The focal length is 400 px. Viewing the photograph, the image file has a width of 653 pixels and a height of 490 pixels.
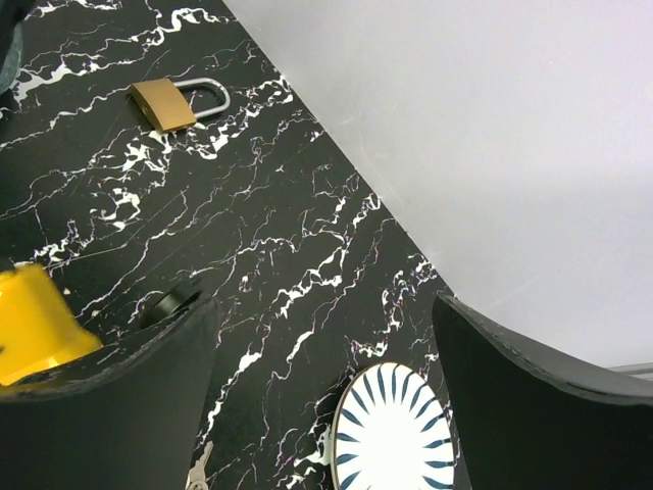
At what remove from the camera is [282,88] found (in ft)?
1.886

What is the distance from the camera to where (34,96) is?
1.147 feet

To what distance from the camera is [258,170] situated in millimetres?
491

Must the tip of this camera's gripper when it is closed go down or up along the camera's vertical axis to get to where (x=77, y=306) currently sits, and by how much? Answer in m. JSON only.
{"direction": "down", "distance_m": 0.026}

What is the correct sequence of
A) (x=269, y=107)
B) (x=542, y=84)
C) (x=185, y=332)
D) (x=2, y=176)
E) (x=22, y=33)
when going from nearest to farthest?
(x=185, y=332) → (x=2, y=176) → (x=22, y=33) → (x=542, y=84) → (x=269, y=107)

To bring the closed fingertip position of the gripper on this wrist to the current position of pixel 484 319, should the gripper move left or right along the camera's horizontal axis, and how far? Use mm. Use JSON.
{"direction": "right", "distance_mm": 48}

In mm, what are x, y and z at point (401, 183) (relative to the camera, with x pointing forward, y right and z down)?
(603, 107, -100)

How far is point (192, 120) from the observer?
435 millimetres

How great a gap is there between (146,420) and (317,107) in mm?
559

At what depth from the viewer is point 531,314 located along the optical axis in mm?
639

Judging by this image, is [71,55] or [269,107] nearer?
[71,55]

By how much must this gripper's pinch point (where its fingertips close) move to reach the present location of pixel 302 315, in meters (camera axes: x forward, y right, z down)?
(0.309, -0.030, 0.057)

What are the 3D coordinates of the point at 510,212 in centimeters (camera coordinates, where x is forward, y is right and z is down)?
(55.2, 25.0, -5.1)

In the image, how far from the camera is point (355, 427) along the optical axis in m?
0.442

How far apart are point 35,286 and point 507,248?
588 mm

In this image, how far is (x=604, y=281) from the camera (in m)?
0.548

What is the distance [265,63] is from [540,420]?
59.3cm

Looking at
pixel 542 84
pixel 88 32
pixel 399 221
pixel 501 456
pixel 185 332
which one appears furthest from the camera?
pixel 399 221

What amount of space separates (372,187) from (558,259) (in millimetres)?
288

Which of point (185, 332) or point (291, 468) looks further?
point (291, 468)

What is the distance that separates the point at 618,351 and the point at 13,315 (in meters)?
0.738

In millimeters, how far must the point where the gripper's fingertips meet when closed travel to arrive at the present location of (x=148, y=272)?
269

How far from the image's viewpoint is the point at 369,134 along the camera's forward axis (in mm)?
579

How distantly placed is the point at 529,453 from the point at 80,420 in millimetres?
84

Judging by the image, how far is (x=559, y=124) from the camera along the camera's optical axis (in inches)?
18.11

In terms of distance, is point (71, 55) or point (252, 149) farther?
point (252, 149)

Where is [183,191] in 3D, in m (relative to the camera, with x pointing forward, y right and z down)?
(0.414, -0.153, -0.060)
